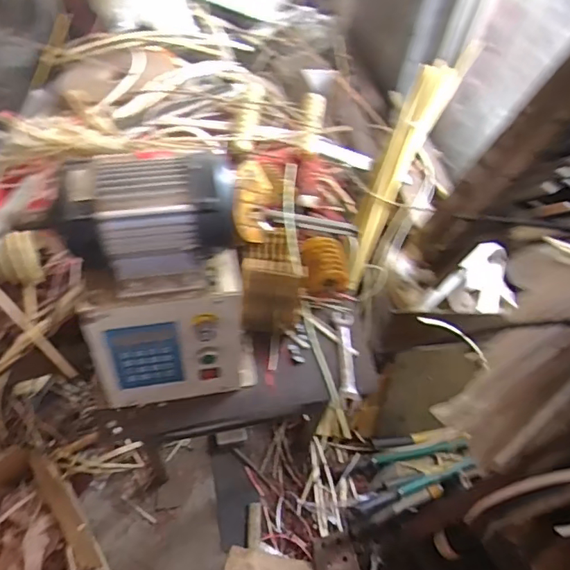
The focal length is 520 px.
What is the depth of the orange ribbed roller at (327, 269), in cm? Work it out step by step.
Endpoints: (323, 236), (323, 296)
True size: about 11.1 cm
Apparent size = 296 - 236 = 60 px
Depth = focal length * true size / apparent size = 520 * 11.1 / 60 = 96.2 cm
